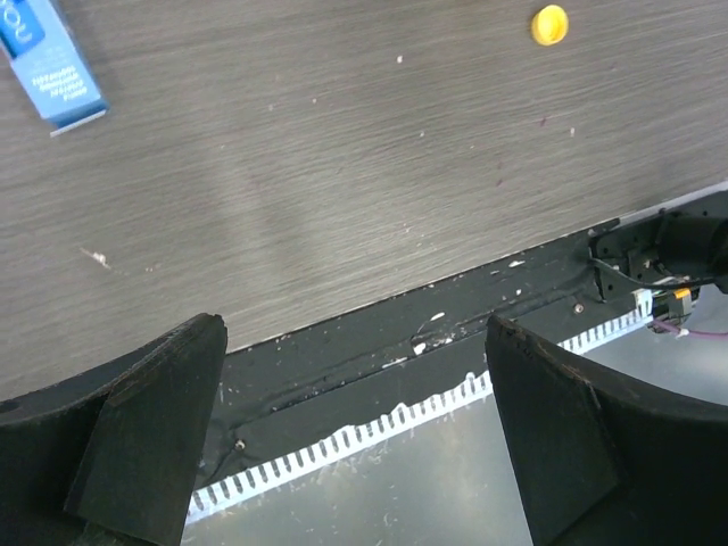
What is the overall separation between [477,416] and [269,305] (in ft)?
0.770

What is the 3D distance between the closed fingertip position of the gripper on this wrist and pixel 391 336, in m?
0.254

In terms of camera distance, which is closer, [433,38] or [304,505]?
[433,38]

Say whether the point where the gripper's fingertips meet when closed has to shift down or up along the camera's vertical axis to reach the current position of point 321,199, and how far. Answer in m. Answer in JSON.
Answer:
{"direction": "up", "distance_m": 0.080}

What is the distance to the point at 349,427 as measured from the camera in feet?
1.309

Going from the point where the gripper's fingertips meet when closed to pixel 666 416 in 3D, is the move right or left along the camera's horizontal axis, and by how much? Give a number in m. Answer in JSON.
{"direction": "right", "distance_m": 0.049}

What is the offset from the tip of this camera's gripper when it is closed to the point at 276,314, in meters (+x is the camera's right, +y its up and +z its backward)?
(-0.069, -0.014, -0.216)

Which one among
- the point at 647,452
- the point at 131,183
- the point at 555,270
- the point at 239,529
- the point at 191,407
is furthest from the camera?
the point at 555,270

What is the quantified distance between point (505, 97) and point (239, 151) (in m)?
0.239

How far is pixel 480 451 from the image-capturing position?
448mm

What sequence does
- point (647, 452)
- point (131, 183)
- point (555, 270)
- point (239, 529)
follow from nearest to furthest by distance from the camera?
point (647, 452) → point (131, 183) → point (239, 529) → point (555, 270)

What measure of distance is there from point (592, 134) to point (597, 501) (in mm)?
436

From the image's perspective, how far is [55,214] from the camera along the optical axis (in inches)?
12.07

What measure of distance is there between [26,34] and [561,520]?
0.358 m

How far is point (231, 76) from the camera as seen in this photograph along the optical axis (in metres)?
0.328

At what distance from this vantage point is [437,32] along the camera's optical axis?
0.371m

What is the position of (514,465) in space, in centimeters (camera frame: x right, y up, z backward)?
(4.1, -5.3, -12.3)

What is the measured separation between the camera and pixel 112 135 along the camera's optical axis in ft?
1.018

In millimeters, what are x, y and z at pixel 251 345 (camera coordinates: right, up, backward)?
(-92, -57, -363)

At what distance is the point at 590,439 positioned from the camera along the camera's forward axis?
8.2cm

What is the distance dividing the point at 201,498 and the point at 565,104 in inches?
18.85

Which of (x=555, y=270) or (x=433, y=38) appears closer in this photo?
(x=433, y=38)

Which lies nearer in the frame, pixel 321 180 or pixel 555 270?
pixel 321 180

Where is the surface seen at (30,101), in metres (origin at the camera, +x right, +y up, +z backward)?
(-0.222, 0.115, -0.292)

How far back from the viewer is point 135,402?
0.092m

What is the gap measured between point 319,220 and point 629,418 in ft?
1.021

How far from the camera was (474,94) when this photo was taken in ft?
1.278
